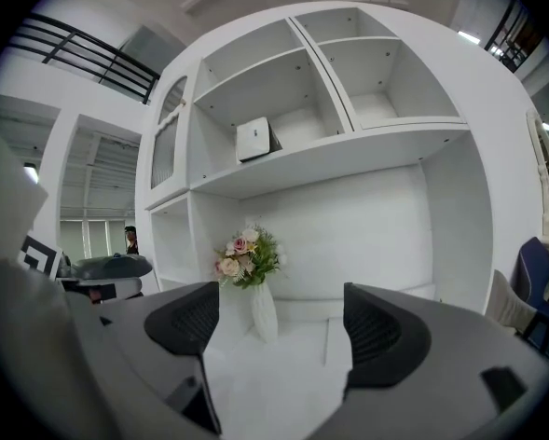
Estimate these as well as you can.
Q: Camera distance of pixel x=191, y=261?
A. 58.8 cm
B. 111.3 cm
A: A.
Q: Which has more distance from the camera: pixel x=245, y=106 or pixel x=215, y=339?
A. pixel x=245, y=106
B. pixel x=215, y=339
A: A.
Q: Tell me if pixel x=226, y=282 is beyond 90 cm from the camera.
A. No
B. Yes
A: A.
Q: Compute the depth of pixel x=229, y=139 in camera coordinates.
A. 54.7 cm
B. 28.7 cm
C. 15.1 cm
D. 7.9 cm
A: A.
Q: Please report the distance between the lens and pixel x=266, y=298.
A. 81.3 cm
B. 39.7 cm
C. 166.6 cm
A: B.
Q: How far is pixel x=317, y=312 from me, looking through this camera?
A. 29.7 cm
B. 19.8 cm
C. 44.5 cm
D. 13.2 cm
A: C.
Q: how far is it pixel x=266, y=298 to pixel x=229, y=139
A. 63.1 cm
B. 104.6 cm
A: A.
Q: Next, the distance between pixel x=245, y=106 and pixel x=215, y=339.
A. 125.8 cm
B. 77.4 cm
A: B.
